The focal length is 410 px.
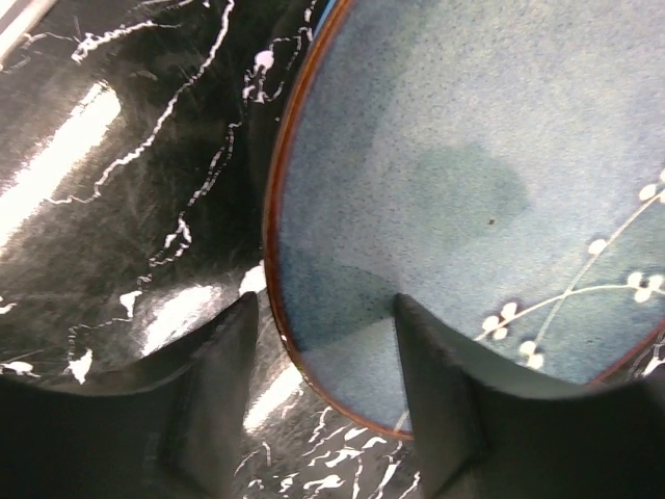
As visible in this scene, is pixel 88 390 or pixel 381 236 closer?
pixel 88 390

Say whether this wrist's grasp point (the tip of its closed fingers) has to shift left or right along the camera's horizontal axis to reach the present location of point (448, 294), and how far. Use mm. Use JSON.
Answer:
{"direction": "right", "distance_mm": 47}

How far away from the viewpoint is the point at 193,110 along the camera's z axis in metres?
0.143

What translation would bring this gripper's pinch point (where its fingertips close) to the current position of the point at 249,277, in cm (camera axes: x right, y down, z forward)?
(-3.4, -0.9, 2.2)

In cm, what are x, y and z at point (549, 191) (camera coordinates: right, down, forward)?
(8.4, -2.4, 15.8)

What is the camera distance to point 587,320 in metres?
0.192

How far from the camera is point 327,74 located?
0.096 meters

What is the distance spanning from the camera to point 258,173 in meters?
0.158

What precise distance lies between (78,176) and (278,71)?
79 mm

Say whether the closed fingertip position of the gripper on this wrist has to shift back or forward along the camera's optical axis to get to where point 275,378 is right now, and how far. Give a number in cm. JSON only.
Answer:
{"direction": "forward", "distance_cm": 4.5}

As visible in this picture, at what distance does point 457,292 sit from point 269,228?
88mm

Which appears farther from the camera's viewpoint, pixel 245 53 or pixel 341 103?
pixel 245 53

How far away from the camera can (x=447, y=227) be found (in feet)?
0.475

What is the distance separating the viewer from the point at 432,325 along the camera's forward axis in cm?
11.0

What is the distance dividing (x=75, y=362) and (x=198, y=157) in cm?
9.5

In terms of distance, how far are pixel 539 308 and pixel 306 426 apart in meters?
0.130

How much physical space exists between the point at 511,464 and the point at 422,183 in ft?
0.294

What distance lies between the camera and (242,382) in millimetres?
121

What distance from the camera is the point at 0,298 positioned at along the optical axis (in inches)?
5.62

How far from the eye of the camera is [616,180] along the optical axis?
0.164 meters

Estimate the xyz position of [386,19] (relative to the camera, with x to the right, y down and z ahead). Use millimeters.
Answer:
(13, -57, 98)

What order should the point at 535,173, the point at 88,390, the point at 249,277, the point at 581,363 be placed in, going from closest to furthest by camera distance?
the point at 88,390
the point at 535,173
the point at 249,277
the point at 581,363

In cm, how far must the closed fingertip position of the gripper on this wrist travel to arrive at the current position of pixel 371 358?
2.5

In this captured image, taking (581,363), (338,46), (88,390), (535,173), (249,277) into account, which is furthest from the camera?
(581,363)

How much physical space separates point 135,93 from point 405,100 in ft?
0.295

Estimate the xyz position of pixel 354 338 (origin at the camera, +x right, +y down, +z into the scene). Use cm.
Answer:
(0.7, 3.0, 14.4)

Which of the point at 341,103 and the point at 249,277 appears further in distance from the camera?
the point at 249,277
